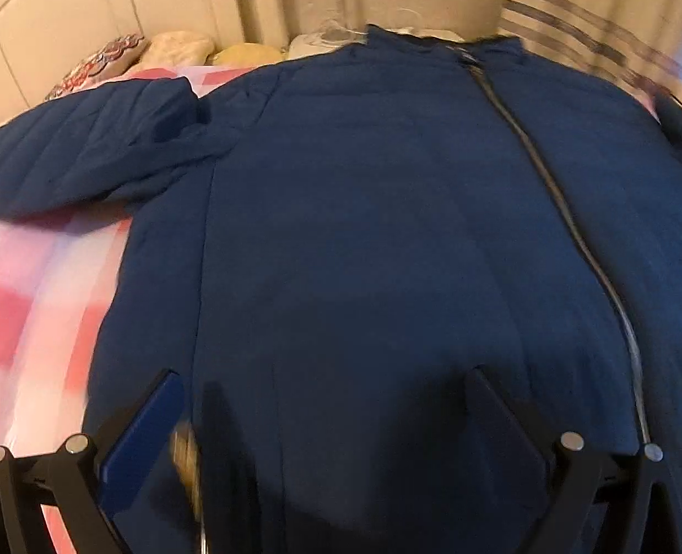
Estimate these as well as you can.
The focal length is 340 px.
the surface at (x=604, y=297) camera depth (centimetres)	13.4
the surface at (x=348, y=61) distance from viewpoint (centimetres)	27.9
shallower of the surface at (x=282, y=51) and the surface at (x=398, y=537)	surface at (x=398, y=537)
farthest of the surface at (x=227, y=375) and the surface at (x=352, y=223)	surface at (x=352, y=223)
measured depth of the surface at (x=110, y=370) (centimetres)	12.7
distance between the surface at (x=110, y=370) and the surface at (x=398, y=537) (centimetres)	14.0
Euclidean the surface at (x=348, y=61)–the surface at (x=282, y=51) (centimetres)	72.9
